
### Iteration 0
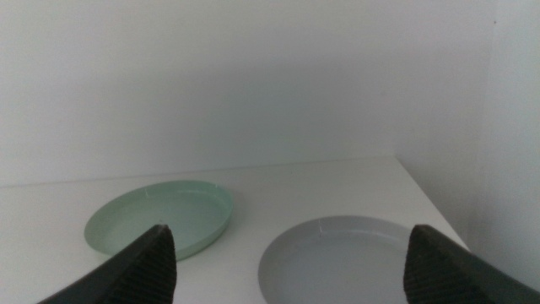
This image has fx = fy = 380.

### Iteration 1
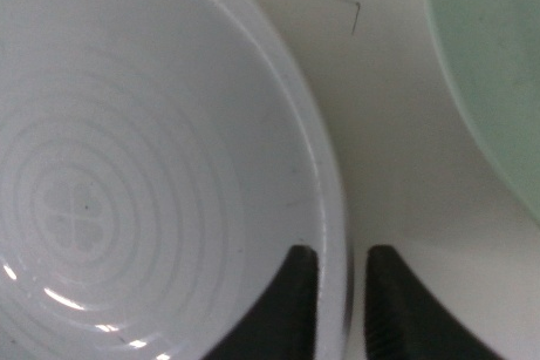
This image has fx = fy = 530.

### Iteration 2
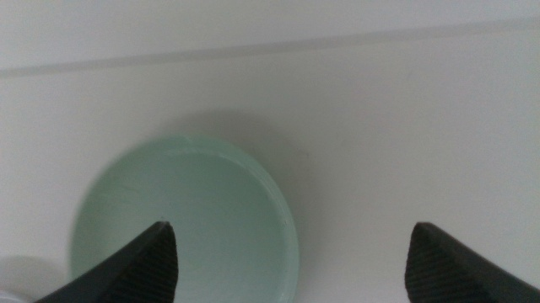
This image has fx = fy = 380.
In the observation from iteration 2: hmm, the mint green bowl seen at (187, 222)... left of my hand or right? Left
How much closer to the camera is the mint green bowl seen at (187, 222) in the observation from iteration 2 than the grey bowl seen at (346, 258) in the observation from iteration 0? 3.7 inches
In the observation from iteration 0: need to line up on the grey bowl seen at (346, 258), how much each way Right 3.1 inches / down 7.1 inches
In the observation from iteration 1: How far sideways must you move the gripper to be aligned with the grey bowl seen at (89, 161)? Left 2.7 inches
